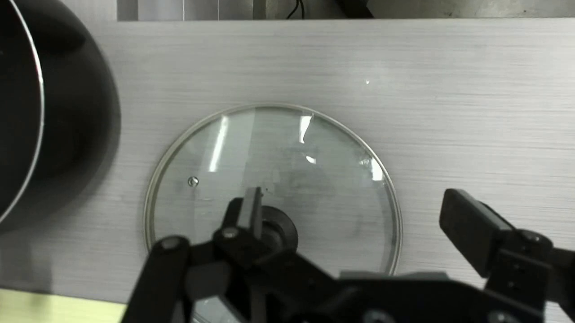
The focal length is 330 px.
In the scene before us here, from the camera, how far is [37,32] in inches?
9.01

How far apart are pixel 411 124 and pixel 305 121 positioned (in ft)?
0.324

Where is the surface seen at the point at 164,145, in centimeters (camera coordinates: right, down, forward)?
(-12.8, -1.8, 33.8)

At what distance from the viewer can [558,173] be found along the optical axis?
297 millimetres

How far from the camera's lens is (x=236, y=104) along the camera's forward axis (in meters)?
0.323

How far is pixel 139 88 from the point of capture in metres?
0.333

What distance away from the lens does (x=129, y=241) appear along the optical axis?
0.355m

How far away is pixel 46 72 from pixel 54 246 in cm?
22.8

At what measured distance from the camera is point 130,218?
13.84 inches

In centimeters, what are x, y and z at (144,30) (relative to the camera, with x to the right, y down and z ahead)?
(-14.2, -13.1, 32.5)

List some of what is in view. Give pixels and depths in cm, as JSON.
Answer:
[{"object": "pot", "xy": [86, 117], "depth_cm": 26.7}]

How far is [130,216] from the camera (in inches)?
13.82

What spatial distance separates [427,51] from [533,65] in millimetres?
91

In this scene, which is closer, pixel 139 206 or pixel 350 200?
pixel 350 200

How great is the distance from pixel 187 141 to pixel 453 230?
10.21 inches

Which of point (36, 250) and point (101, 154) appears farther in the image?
point (36, 250)

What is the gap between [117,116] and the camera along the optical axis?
0.340 metres

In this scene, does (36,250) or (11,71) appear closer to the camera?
(11,71)
